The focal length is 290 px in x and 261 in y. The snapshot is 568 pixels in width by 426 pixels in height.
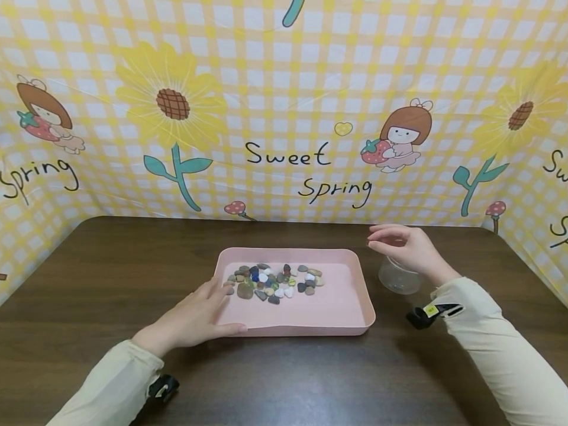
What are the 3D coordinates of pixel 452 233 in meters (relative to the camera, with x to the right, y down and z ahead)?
(0.424, 0.058, 0.714)

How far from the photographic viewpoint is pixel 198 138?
0.536m

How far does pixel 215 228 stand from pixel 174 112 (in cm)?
30.6

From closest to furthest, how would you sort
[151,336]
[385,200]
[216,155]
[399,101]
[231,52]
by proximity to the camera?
[151,336] < [231,52] < [399,101] < [216,155] < [385,200]

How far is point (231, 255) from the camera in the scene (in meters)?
0.594

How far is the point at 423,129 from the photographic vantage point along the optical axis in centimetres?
51.8

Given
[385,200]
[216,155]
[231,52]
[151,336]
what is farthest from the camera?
[385,200]

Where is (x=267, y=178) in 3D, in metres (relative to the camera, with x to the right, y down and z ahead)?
(-0.033, -0.078, 0.586)

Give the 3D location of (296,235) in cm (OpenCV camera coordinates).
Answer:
(2.9, 5.9, 68.7)

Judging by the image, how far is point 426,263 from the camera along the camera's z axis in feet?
1.340

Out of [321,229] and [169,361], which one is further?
[321,229]

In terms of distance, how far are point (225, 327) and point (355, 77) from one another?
1.487 ft

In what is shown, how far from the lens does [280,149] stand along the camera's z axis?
0.531 m

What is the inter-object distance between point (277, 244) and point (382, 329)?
29.1 centimetres

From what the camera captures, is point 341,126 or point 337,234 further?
point 337,234

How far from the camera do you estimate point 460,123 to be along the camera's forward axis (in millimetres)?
512

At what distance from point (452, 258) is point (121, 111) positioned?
0.727m

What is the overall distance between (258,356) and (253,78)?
0.466 m

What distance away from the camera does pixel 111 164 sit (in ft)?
1.867

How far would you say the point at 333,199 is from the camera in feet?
2.085

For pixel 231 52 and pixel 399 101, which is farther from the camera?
pixel 399 101

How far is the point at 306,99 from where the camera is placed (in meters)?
0.463

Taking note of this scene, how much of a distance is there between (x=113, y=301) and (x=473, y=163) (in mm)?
744
